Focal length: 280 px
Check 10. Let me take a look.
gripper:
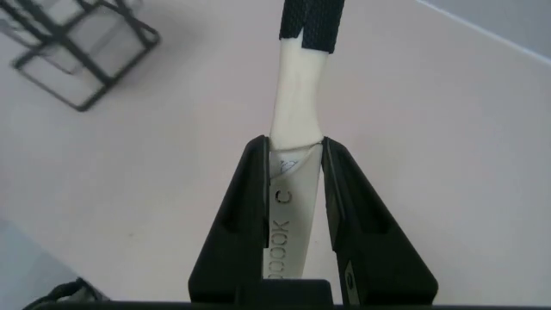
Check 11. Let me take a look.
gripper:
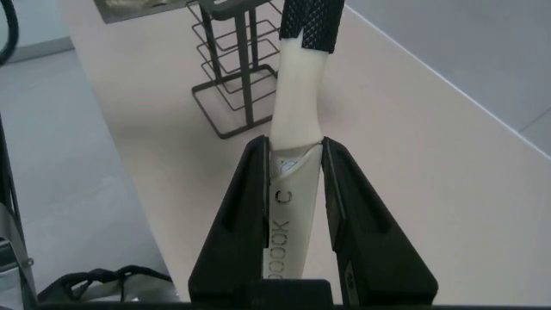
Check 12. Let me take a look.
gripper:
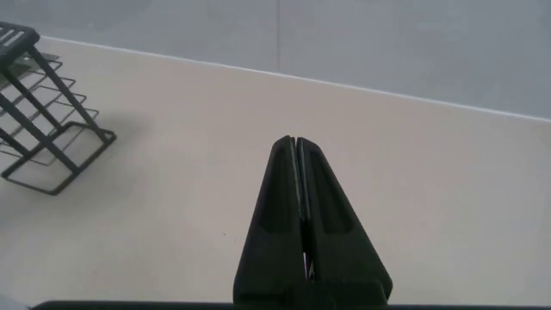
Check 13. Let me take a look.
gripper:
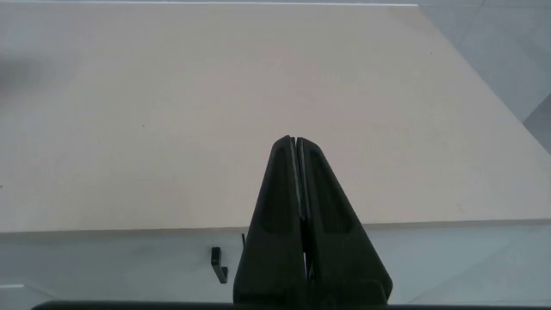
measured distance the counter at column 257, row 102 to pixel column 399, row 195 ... 24.1 cm.
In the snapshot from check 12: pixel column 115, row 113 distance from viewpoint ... 65.2 cm.
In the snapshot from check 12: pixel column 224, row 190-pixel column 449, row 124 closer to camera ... Pixel column 224, row 190.
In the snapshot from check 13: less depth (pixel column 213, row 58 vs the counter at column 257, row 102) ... The counter at column 257, row 102.
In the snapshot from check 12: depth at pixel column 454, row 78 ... 57.2 cm.
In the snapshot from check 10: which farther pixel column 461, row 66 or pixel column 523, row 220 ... Pixel column 461, row 66.
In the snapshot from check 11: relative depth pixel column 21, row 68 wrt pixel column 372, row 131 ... 119.4 cm.
